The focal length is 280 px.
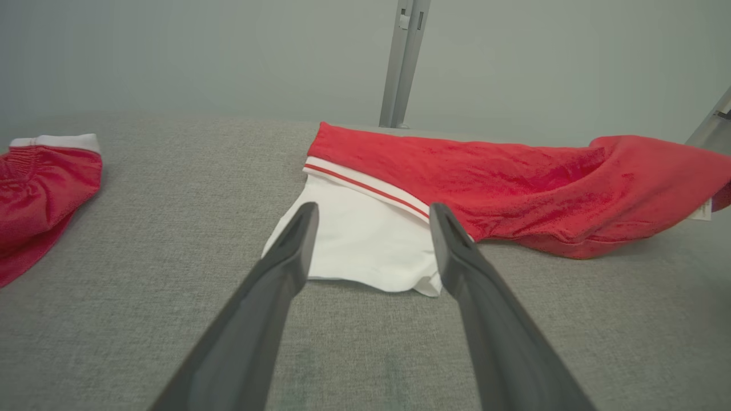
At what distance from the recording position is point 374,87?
676 millimetres

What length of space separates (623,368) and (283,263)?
23.0 centimetres

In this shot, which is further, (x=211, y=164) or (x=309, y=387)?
(x=211, y=164)

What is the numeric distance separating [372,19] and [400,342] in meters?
0.63

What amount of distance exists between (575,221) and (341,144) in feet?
0.69

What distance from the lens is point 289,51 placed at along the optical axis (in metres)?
0.61

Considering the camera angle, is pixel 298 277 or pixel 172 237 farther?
pixel 172 237

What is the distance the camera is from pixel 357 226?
223 millimetres

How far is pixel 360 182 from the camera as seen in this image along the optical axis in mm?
255

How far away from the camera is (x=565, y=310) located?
0.643 ft

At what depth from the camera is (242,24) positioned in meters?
0.57

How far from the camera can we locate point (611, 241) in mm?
221

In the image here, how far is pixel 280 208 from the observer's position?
0.24 m

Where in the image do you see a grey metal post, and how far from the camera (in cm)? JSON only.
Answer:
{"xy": [402, 63], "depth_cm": 66.0}

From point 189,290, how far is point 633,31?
102.8 centimetres

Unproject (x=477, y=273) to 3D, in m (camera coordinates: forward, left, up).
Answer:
(0.074, -0.030, -0.020)

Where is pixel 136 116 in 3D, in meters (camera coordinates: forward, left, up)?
(0.353, 0.297, 0.104)

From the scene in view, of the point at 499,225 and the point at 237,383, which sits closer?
the point at 237,383
